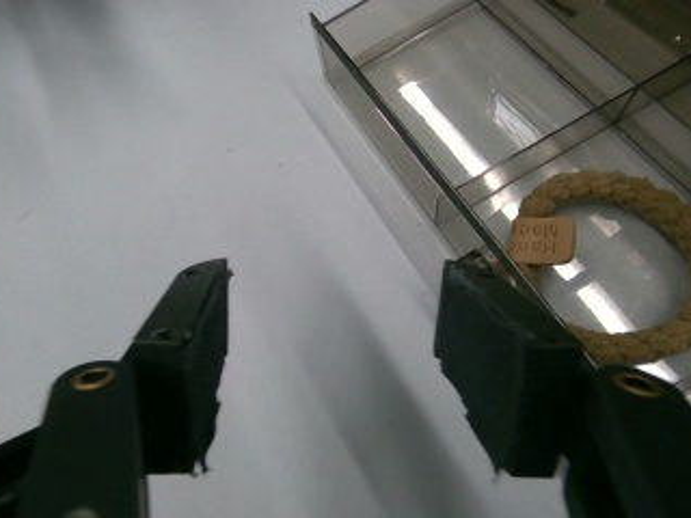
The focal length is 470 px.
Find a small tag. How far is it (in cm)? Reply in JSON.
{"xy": [545, 240], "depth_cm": 13.1}
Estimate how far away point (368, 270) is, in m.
0.152
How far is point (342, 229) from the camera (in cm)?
16.0
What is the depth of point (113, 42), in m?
0.228
